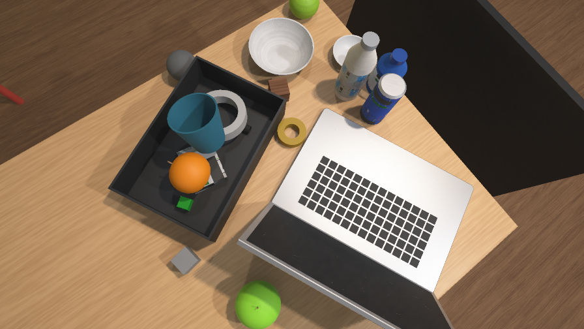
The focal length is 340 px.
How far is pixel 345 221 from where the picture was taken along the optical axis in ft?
2.187

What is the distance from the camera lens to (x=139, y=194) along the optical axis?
0.659m

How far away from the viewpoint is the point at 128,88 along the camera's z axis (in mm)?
1416

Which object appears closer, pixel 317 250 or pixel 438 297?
pixel 317 250

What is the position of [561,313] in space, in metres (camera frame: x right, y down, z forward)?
(1.049, 0.577, 1.313)

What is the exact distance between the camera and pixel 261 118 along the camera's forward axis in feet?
2.363

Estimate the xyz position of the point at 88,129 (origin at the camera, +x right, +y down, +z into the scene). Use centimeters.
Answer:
(-41.4, -7.1, 68.8)

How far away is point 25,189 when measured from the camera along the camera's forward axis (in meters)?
0.648

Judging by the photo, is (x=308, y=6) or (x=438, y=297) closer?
(x=438, y=297)

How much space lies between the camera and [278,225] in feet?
1.861

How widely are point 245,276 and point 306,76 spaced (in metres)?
0.444

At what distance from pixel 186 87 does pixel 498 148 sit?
0.814 metres

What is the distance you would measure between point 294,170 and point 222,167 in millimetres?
143

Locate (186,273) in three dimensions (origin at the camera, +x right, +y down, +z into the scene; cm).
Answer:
(-19.3, 19.9, 61.7)

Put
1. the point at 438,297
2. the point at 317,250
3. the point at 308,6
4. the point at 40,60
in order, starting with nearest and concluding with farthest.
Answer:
the point at 317,250 → the point at 438,297 → the point at 308,6 → the point at 40,60

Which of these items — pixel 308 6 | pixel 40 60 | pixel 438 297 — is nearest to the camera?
pixel 438 297

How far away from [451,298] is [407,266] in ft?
2.667

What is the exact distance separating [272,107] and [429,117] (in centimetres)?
60.2

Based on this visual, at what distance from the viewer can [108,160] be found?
67.5cm

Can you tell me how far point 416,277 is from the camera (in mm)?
650

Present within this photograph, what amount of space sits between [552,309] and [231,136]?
56.91 inches

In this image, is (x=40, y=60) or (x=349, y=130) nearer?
(x=349, y=130)

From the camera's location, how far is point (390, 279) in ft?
1.952
